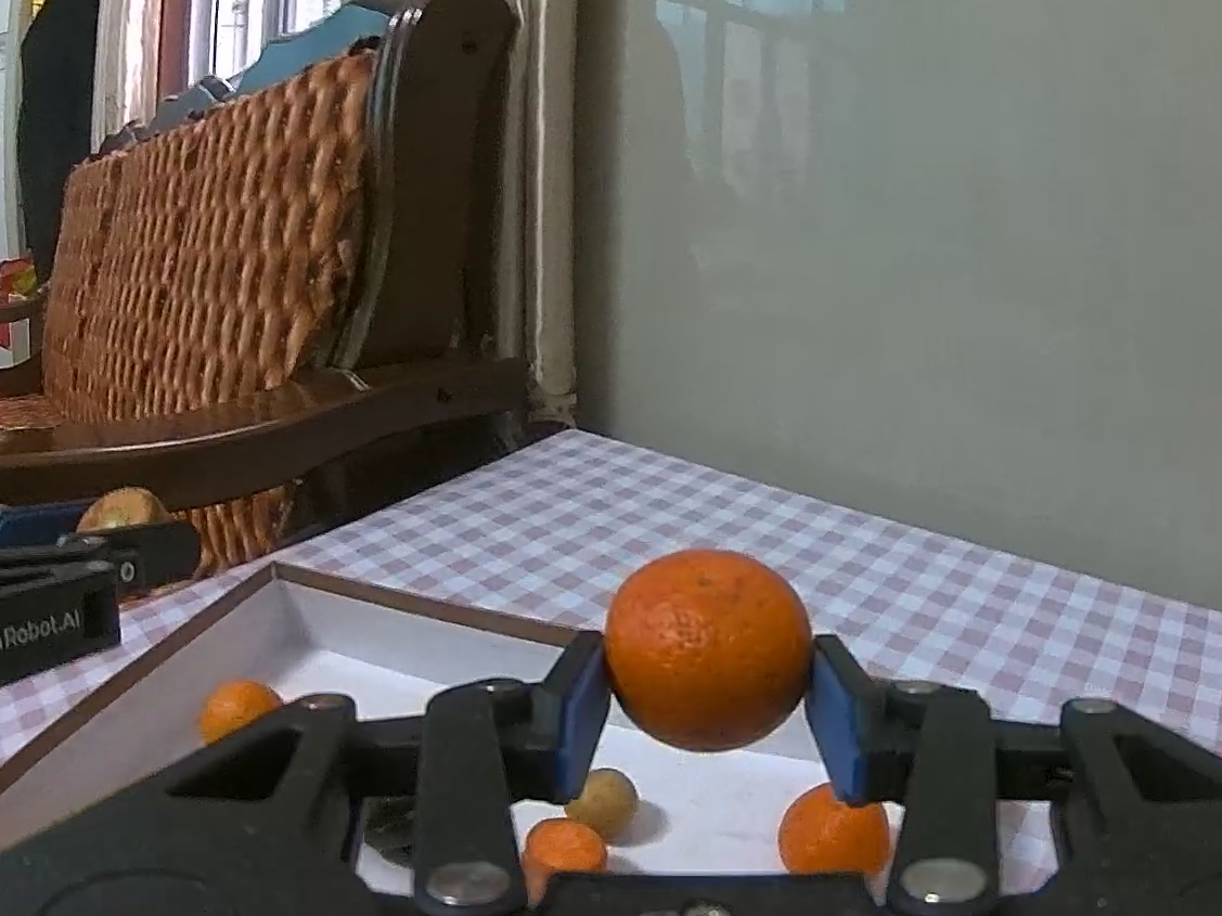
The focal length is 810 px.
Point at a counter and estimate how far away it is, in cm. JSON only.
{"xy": [1109, 623], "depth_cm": 40.9}
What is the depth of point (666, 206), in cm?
64.1
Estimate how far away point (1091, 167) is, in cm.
43.9
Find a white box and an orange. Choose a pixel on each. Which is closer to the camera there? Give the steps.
White box: at (188, 656), depth ~ 29.2 cm
Orange: at (708, 647), depth ~ 12.4 cm
Comparison: 12.4 < 29.2
Answer: orange
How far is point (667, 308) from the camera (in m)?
0.669
